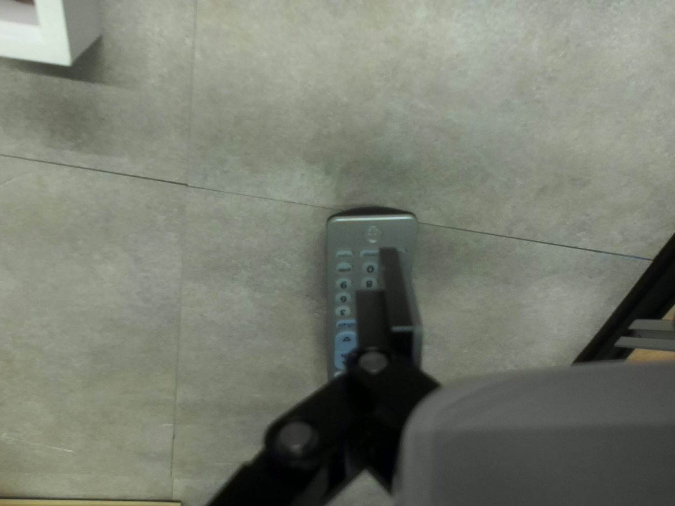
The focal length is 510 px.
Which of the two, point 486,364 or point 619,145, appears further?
point 486,364

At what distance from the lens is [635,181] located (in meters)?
0.28

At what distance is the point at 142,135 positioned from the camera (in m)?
0.25

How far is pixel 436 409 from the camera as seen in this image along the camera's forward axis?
3.02 inches

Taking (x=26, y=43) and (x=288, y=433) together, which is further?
(x=26, y=43)

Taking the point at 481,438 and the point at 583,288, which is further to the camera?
the point at 583,288

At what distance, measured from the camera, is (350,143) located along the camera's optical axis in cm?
26.1

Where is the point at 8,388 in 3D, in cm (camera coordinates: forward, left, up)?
(37.5, 23.6, -9.8)

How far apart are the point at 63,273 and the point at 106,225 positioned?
0.160 ft

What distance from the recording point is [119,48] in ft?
0.74

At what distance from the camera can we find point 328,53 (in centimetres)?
23.1

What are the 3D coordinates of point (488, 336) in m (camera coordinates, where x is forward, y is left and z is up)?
(0.367, -0.111, -0.062)

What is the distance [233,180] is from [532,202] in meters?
0.17

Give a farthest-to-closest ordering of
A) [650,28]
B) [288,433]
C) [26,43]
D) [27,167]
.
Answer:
1. [27,167]
2. [650,28]
3. [26,43]
4. [288,433]

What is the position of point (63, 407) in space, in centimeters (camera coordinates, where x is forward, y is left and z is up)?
(39.5, 20.8, -11.8)

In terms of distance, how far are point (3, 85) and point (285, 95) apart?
0.12m

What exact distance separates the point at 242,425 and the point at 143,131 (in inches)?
10.52

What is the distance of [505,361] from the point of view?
38.7 cm

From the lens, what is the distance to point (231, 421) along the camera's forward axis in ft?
1.37

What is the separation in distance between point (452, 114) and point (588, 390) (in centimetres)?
20.0

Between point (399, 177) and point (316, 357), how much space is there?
159 millimetres

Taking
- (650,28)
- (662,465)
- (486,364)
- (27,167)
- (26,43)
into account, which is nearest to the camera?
(662,465)

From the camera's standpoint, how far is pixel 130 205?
27.8 centimetres
